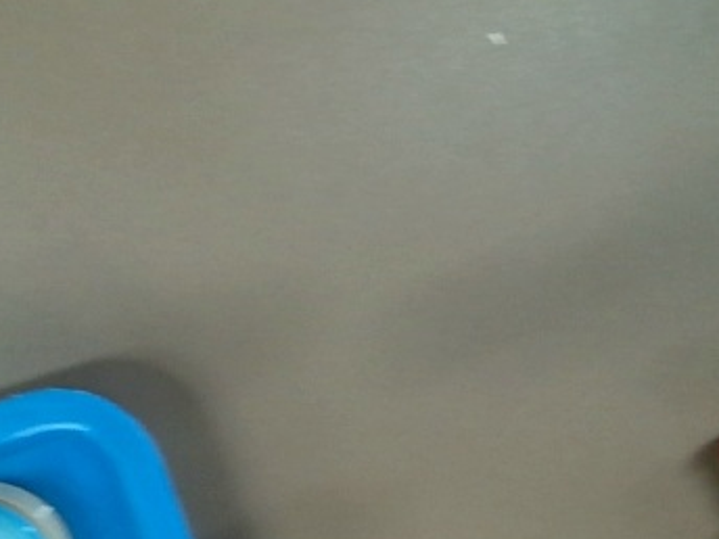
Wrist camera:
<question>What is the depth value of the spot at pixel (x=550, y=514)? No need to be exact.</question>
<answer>around 33cm</answer>
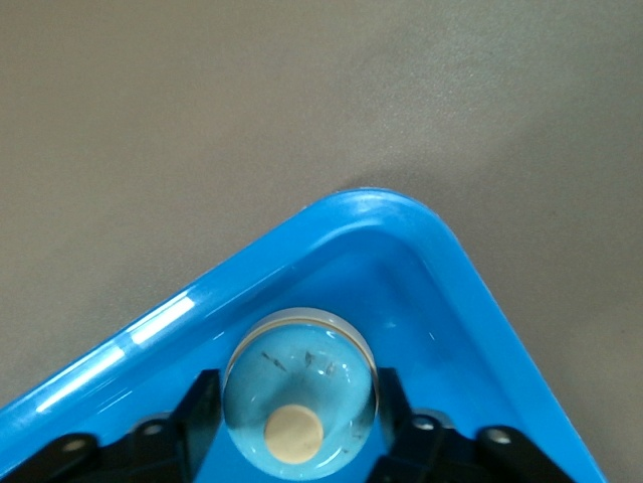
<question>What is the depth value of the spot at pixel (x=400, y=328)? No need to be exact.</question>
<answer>around 17cm</answer>
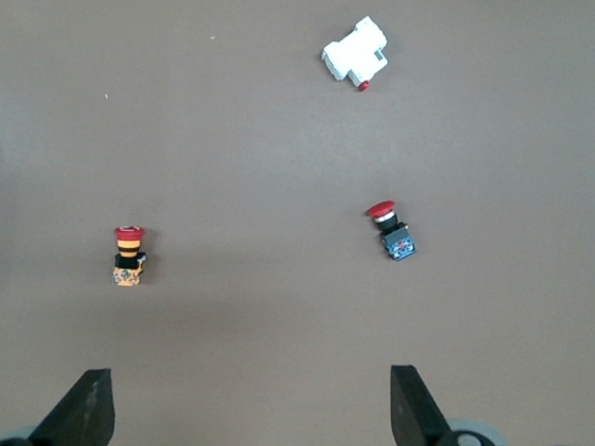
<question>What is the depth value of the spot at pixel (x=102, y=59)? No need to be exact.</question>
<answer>around 63cm</answer>
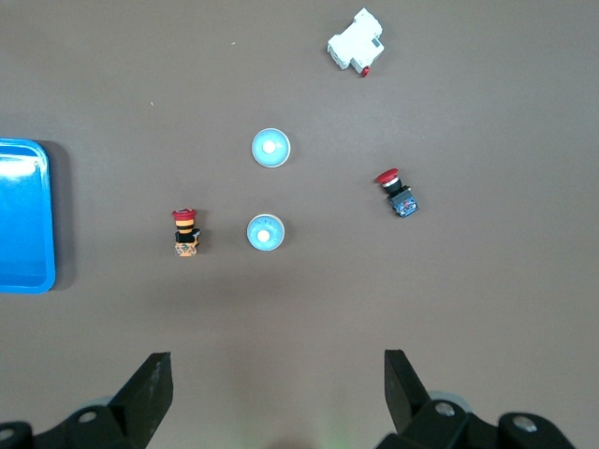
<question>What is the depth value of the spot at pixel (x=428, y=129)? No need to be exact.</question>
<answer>around 60cm</answer>
